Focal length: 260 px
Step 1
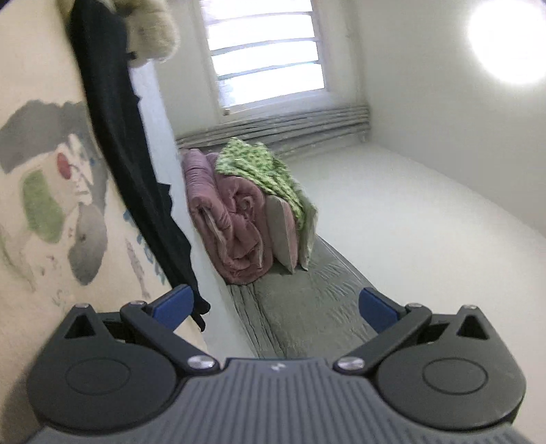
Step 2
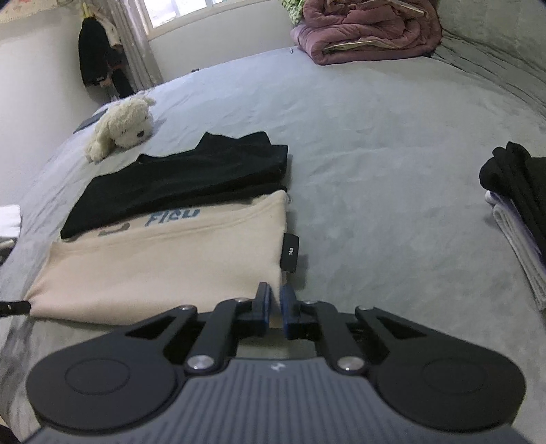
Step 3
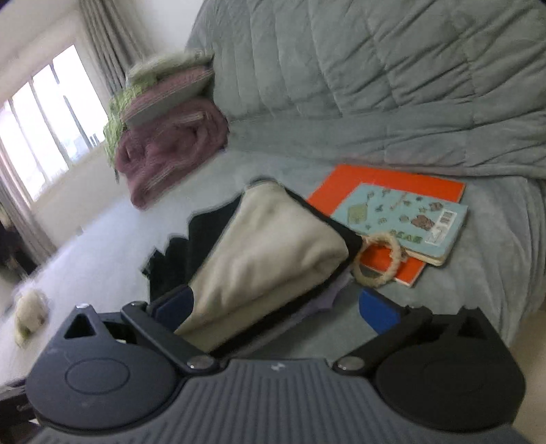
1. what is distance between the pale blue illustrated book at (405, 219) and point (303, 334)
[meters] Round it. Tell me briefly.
The estimated distance from point (303, 334) to the pale blue illustrated book at (405, 219) is 0.2 metres.
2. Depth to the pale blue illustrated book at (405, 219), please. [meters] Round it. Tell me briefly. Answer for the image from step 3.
From the lens, the pale blue illustrated book at (405, 219) is about 0.3 metres away.
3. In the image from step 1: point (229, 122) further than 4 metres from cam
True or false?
False
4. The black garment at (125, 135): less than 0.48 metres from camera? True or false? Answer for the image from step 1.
True
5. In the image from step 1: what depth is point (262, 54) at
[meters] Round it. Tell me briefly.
The distance from the camera to point (262, 54) is 2.3 metres.
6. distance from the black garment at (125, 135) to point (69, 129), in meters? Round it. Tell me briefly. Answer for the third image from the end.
As the crow flies, the black garment at (125, 135) to point (69, 129) is 0.1 metres.
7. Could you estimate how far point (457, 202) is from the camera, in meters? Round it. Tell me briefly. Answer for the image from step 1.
Point (457, 202) is at a depth of 1.6 metres.
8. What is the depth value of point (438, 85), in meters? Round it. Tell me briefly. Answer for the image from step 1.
From the lens, point (438, 85) is about 1.8 metres away.
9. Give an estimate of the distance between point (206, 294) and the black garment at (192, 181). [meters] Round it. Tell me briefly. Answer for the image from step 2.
The distance of point (206, 294) from the black garment at (192, 181) is about 0.2 metres.
